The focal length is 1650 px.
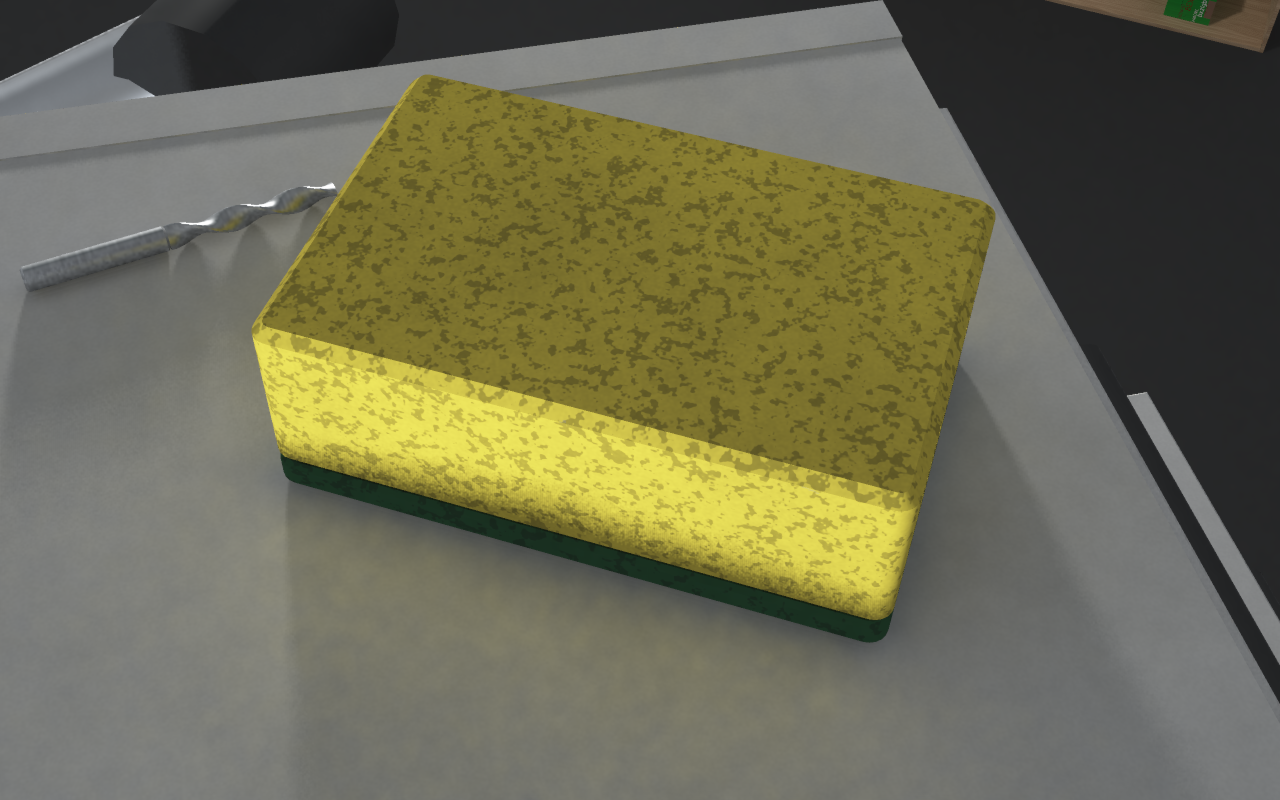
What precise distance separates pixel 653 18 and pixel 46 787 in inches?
87.67

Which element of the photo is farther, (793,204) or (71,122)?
(71,122)

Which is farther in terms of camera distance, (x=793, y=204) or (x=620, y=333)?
(x=793, y=204)

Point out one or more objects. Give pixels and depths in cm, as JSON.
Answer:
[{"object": "sponge", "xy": [629, 349], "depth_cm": 26.7}]

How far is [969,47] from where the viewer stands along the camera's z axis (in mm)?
2368

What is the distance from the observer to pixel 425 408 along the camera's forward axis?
0.878ft

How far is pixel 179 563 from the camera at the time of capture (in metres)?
0.29

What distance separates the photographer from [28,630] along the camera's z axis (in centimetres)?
27.6

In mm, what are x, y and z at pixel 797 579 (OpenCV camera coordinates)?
(26, 29, 270)

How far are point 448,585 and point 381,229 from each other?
62 millimetres

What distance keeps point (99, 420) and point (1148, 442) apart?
239 mm

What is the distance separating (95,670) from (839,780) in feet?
0.40

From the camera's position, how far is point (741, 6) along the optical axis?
2.42 m

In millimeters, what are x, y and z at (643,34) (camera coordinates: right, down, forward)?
(1, -85, 384)

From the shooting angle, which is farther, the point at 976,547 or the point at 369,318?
the point at 976,547

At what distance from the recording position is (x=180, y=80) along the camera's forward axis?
49.3 centimetres

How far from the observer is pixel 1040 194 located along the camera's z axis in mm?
2169

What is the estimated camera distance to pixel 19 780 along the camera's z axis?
25.9 centimetres
